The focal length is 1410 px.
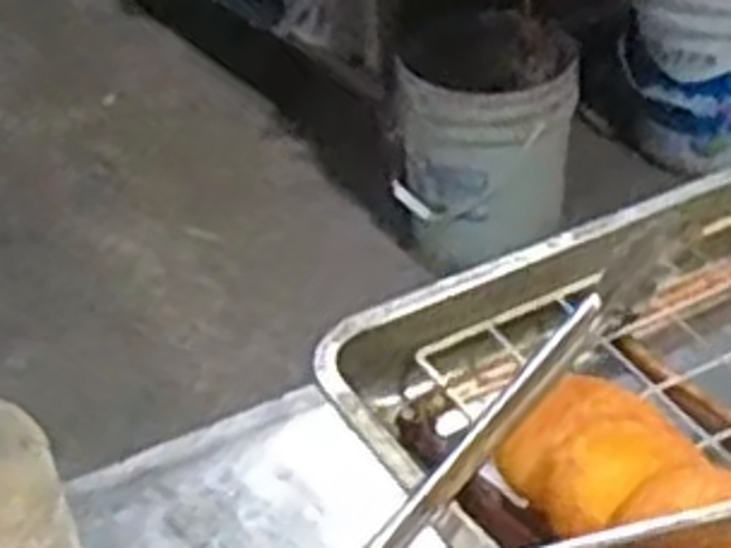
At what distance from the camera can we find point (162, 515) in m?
0.80

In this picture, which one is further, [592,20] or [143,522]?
[592,20]

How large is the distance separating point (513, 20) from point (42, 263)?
861 millimetres

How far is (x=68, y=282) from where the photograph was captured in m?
2.32

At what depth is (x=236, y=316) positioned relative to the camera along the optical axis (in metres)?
2.29

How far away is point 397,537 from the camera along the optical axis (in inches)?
23.70

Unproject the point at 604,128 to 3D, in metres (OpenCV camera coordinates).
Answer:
(0.395, -0.239, 2.330)

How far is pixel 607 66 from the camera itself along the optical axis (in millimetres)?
2293

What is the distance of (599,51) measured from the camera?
2285 millimetres

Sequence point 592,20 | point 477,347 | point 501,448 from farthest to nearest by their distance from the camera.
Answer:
point 592,20
point 477,347
point 501,448

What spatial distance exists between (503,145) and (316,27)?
47.0 cm

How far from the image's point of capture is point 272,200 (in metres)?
2.45

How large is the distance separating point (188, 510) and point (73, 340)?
151.4cm

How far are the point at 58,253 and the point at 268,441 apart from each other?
159.7 centimetres

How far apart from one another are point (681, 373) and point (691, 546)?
0.16 meters

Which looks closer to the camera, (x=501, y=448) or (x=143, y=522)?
(x=501, y=448)

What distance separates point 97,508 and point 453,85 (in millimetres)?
1547

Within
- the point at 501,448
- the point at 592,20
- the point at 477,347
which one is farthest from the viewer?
the point at 592,20

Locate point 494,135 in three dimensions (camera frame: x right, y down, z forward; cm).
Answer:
(19.3, -20.6, 211.8)

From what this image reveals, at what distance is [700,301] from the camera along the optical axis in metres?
0.79

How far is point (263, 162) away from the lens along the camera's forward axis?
100.06 inches

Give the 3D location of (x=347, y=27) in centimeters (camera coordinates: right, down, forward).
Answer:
(-2.9, -40.6, 235.6)
